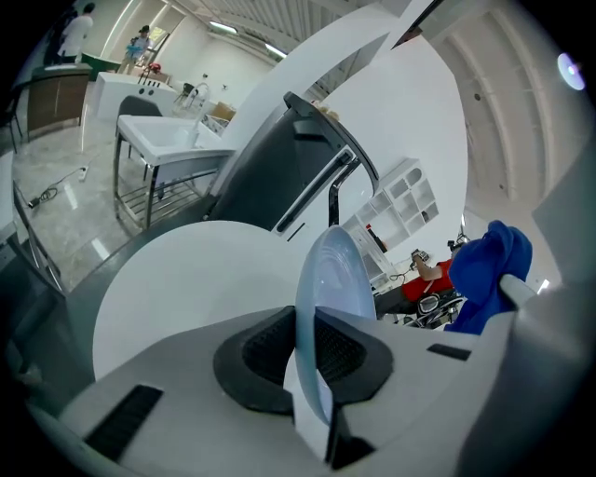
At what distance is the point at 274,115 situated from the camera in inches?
31.76

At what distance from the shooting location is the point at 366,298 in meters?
0.199

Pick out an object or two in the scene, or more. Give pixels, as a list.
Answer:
- cloth (489, 271)
- plate (329, 279)

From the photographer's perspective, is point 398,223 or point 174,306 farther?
point 398,223

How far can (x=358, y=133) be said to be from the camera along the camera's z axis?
149.3 cm

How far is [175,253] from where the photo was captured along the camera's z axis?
0.165 meters

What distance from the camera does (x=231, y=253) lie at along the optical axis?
9.47 inches

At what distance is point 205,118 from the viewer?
993mm

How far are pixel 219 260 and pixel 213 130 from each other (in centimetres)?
153.1

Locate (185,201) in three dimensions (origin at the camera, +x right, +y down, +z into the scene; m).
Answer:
(-0.976, -0.311, 1.011)

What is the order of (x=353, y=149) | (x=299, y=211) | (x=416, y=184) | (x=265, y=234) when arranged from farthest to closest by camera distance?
(x=416, y=184) > (x=299, y=211) > (x=353, y=149) > (x=265, y=234)

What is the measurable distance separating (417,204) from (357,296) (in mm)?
2263

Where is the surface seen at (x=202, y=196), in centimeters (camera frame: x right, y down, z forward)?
(-89.5, -38.8, 114.1)

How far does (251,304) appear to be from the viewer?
0.216 metres

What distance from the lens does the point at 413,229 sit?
1.857 metres

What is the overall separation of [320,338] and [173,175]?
3.045 feet

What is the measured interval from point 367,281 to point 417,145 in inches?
93.61

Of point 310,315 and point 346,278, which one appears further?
point 346,278
